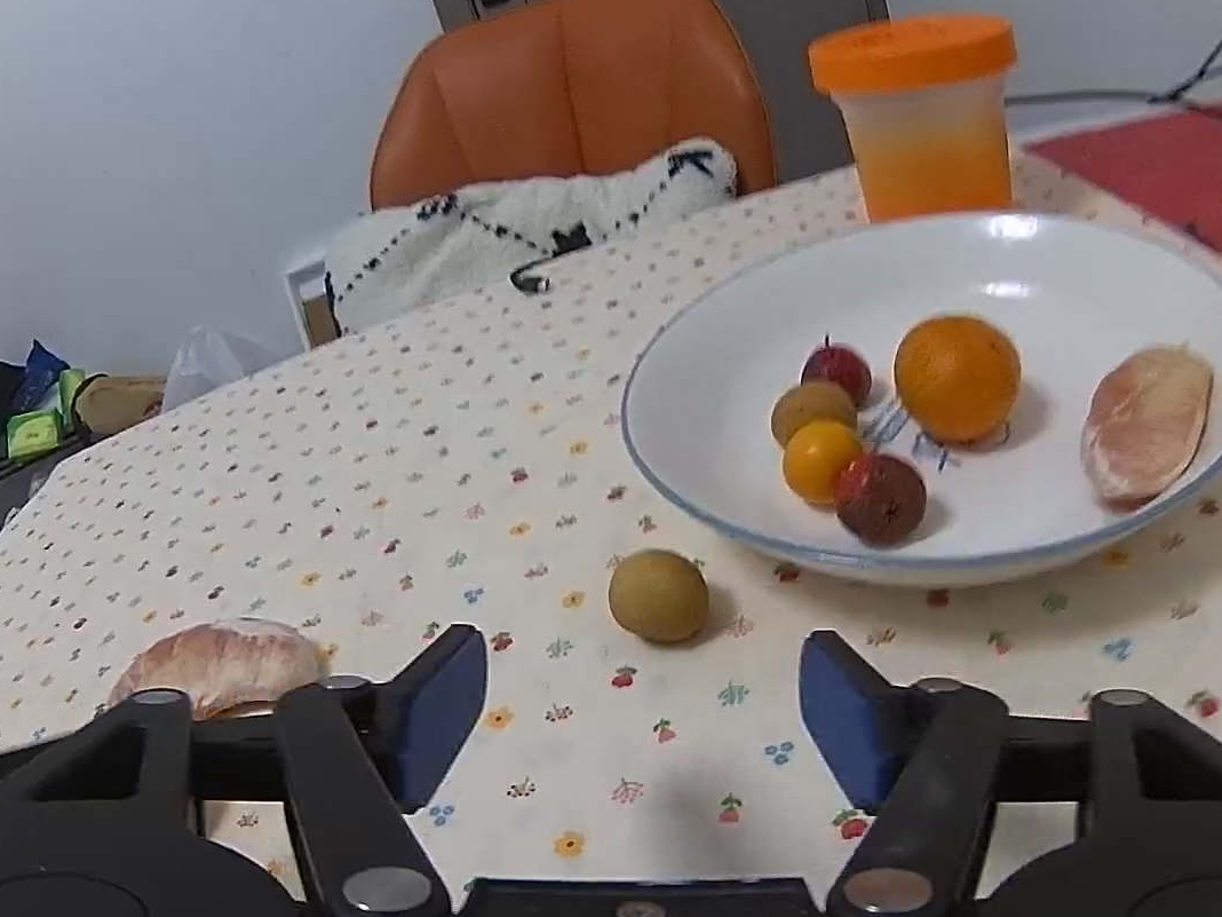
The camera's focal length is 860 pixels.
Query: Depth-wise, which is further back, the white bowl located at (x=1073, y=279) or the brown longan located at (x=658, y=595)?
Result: The white bowl
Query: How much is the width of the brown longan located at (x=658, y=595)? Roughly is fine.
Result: Roughly 3cm
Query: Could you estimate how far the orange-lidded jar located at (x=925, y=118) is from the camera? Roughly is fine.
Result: Roughly 35cm
